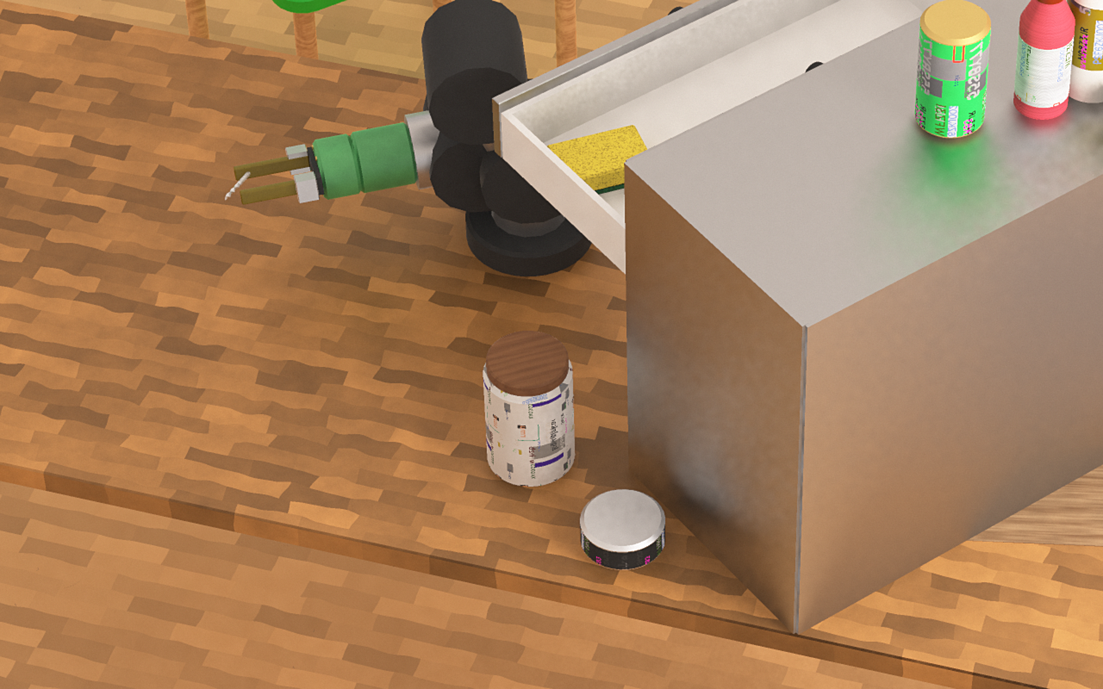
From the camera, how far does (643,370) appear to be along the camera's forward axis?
12.492ft

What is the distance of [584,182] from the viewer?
378.4cm

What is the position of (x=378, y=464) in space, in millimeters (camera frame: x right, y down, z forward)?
(-177, 123, 3953)

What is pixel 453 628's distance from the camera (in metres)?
4.764

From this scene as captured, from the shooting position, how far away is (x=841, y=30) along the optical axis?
402.8 centimetres

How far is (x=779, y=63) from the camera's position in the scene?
399.3 cm

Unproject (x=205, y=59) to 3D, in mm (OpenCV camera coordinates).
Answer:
(-395, -326, 4419)

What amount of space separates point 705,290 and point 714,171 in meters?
0.114

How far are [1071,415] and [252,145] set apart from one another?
1.015 meters

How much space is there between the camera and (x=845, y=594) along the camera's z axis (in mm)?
3783

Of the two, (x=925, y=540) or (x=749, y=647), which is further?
(x=749, y=647)

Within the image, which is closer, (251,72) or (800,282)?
(800,282)

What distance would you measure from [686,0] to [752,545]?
1.981 metres

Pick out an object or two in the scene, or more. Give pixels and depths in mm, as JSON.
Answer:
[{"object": "can", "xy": [952, 68], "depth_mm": 3594}]

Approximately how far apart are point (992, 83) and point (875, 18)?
349mm

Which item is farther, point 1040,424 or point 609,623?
point 609,623

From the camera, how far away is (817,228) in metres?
3.575

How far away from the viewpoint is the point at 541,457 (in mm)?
3891
